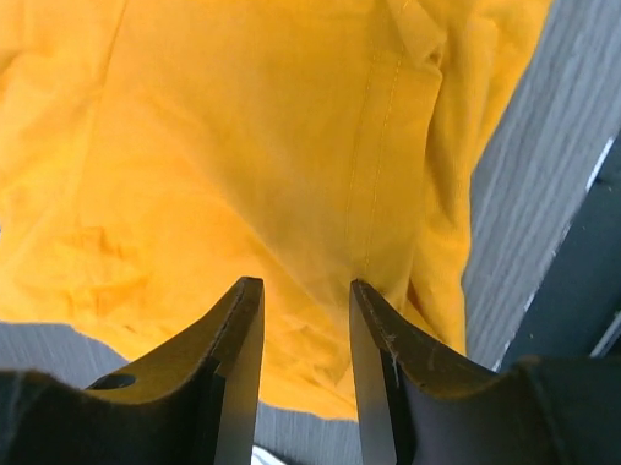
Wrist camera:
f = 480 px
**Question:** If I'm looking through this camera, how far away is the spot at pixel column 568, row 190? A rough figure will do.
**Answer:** 16 cm.

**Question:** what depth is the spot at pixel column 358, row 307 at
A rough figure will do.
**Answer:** 12 cm.

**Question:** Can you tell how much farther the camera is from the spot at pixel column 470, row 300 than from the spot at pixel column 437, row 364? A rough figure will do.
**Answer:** 11 cm.

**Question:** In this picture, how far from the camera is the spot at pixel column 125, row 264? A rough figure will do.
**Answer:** 23 cm.

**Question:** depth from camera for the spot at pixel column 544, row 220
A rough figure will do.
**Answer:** 16 cm.

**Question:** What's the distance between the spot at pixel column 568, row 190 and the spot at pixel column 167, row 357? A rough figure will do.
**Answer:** 14 cm.

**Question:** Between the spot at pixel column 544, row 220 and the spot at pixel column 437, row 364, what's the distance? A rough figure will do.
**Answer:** 11 cm.

